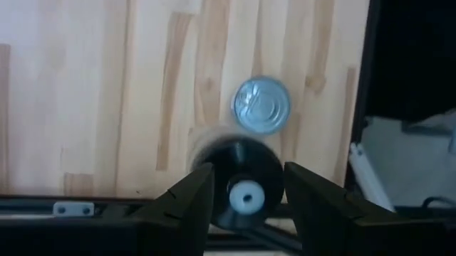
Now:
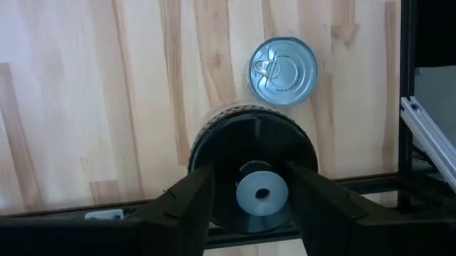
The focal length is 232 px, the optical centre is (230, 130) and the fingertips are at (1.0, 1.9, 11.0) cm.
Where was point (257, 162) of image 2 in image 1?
[243, 175]
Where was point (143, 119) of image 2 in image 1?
[131, 121]
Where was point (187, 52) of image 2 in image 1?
[184, 72]
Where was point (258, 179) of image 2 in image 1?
[246, 186]
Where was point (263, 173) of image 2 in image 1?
[249, 182]
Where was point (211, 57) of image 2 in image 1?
[204, 81]
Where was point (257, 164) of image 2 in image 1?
[243, 176]
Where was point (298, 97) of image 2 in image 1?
[271, 129]
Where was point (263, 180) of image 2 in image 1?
[248, 187]
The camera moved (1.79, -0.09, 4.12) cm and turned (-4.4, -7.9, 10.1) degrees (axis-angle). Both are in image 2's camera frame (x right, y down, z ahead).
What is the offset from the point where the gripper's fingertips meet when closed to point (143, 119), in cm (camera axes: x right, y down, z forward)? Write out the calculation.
Match in image 1: (131, 121)
Lens distortion: small
Corrected for the turn = (131, 121) rotated by (4.4, 7.9, -10.1) degrees = (165, 118)
Disparity in x = 165 − 143 = 22 px
Pixels from centre = 165 − 230 = -65 px
Depth = (focal length × move right − pixels from centre × move ahead) / disparity = (232 × 1.79 − (-65) × 4.12) / 22 = (415.28 − (-267.8)) / 22 = 683.08 / 22 = 31.0 cm
Right of the camera = (x − centre x) × depth / focal length = (143 − 230) × 31.0 / 232 = -11.6 cm
Down from the camera = (y − centre y) × depth / focal length = (119 − 130) × 31.0 / 232 = -1.5 cm
From the fingertips = (right, down, depth) − fingertips = (-11.6, -1.5, 31.0) − (1.0, 1.9, 11.0) = (-12.6, -3.4, 20.0) cm
Would the fingertips close on that exact spot? no
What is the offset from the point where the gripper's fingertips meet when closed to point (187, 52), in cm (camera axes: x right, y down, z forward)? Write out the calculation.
Match in image 1: (184, 72)
Lens distortion: small
Corrected for the turn = (184, 72) rotated by (4.4, 7.9, -10.1) degrees = (205, 60)
Disparity in x = 205 − 187 = 18 px
Pixels from centre = 205 − 230 = -25 px
Depth = (focal length × move right − pixels from centre × move ahead) / disparity = (232 × 1.79 − (-25) × 4.12) / 18 = (415.28 − (-103)) / 18 = 518.28 / 18 = 28.8 cm
Right of the camera = (x − centre x) × depth / focal length = (187 − 230) × 28.8 / 232 = -5.3 cm
Down from the camera = (y − centre y) × depth / focal length = (52 − 130) × 28.8 / 232 = -9.7 cm
From the fingertips = (right, down, depth) − fingertips = (-5.3, -9.7, 28.8) − (1.0, 1.9, 11.0) = (-6.3, -11.6, 17.8) cm
Would the fingertips close on that exact spot? no
